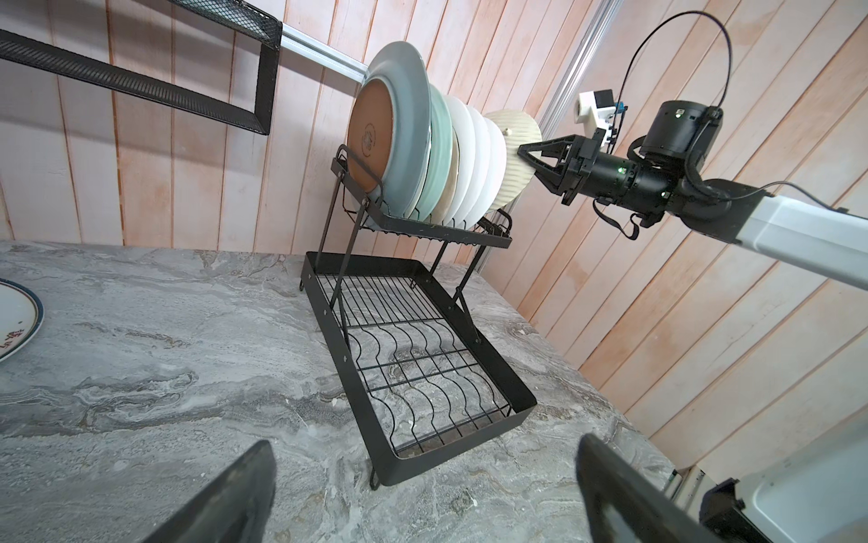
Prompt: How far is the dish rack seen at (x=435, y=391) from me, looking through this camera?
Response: 52.4 cm

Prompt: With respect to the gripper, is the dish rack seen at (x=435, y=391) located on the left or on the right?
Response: Right

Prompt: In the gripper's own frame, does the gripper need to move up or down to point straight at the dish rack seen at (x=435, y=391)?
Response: Down

